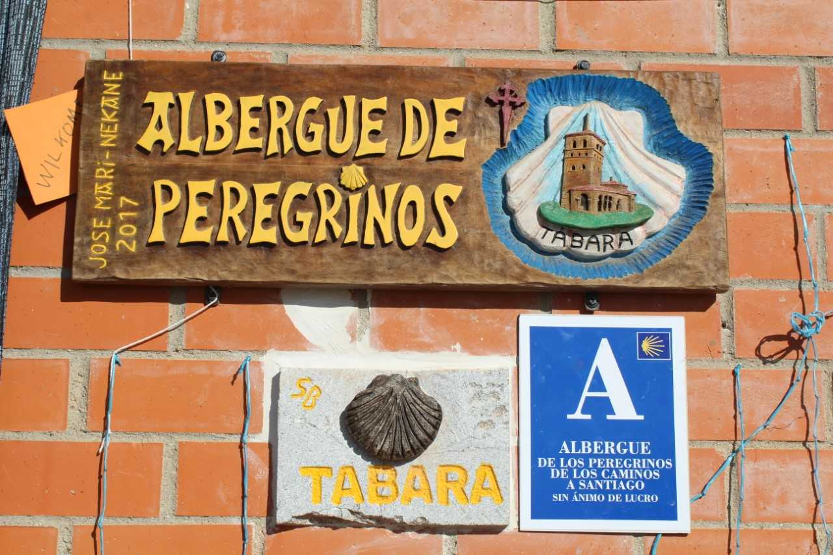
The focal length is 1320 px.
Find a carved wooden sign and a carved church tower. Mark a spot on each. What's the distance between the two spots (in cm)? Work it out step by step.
Carved wooden sign: pixel (397, 175), depth ≈ 179.5 cm
Carved church tower: pixel (582, 161), depth ≈ 178.9 cm
Gap across the image ≈ 25.1 cm
Depth gap = 179.5 - 178.9 = 0.6 cm
Straight-line distance = √(gap across the image² + depth gap²) = √(25.1² + 0.6²) = 25.1 cm
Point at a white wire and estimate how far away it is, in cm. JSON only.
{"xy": [157, 336], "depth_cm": 179.1}
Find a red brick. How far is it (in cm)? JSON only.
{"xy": [542, 544], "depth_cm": 175.6}
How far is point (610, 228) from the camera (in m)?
1.773
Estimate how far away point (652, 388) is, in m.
1.774
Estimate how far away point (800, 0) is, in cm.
186.6
